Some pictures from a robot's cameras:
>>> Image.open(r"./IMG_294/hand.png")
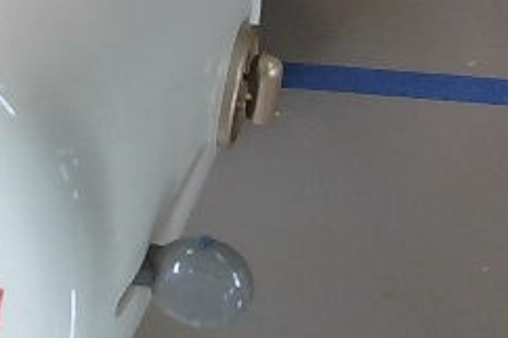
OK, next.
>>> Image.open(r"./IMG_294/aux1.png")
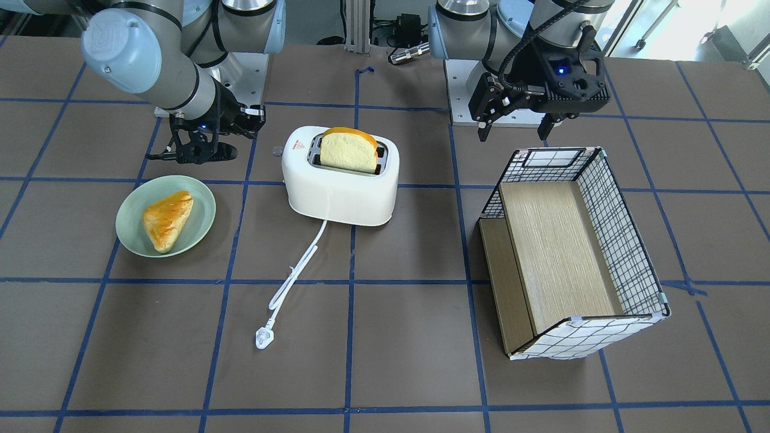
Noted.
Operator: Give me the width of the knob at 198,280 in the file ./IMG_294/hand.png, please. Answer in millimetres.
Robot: 23
